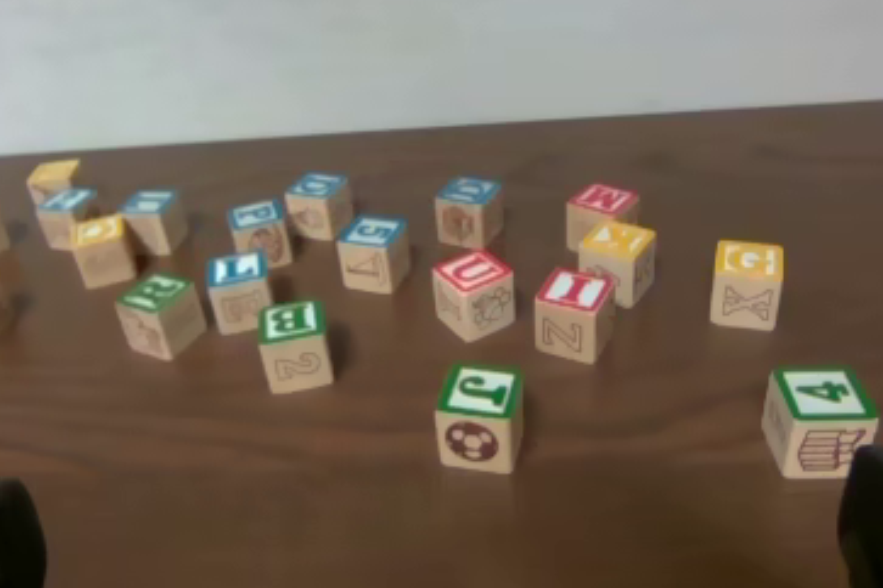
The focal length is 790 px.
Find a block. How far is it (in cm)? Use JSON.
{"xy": [820, 411], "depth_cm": 28.7}
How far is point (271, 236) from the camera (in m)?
0.46
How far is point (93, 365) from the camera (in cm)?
40.3
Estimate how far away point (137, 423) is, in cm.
36.2
